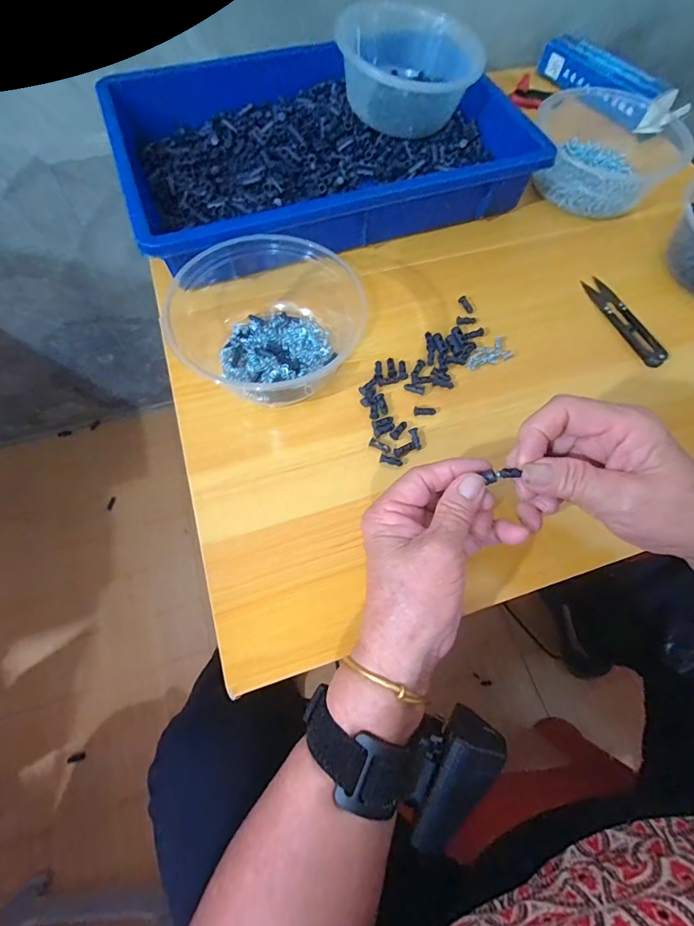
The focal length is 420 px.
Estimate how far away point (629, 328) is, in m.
0.358
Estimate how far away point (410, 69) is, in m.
0.389
